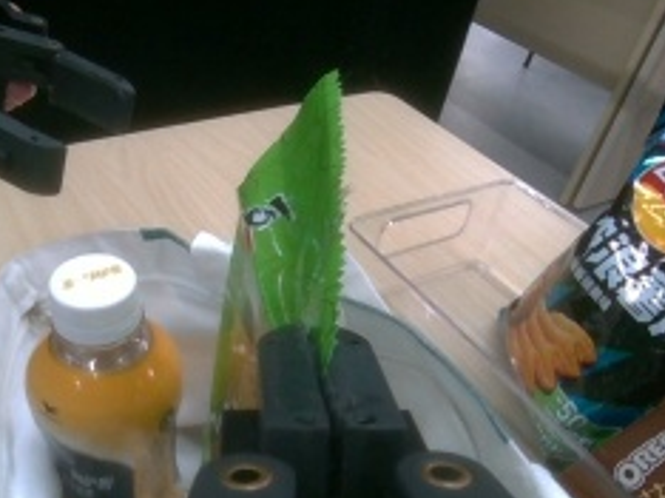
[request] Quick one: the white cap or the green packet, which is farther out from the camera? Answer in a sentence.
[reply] Out of the green packet and the white cap, the one further from the camera is the white cap.
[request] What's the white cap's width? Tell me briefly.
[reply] The breadth of the white cap is about 0.029 m.
